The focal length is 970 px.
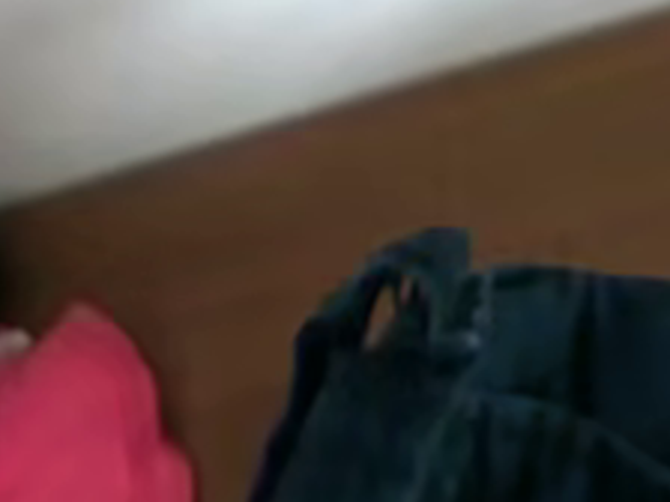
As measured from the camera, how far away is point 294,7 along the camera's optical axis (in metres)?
0.458

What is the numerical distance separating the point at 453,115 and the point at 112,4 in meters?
0.174

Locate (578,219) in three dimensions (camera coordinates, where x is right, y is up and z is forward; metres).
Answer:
(0.110, 0.014, 0.445)

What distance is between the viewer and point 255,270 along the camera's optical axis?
502mm

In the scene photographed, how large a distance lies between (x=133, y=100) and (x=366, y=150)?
126 millimetres

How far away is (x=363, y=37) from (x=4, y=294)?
257 millimetres

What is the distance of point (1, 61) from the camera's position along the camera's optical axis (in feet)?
1.567

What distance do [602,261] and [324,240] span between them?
0.452 feet

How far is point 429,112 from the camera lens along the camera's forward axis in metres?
0.500

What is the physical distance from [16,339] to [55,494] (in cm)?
10.2

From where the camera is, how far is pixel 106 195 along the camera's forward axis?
1.844 feet

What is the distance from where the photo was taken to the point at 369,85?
20.29 inches

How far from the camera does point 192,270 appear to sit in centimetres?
51.8

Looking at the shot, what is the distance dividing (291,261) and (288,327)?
36 millimetres

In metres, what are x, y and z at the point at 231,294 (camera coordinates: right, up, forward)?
(-0.054, -0.023, 0.502)

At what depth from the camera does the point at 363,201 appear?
49.3cm

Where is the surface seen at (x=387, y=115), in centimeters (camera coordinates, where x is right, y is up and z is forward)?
(2.7, 7.0, 50.9)

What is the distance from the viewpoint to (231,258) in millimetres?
511
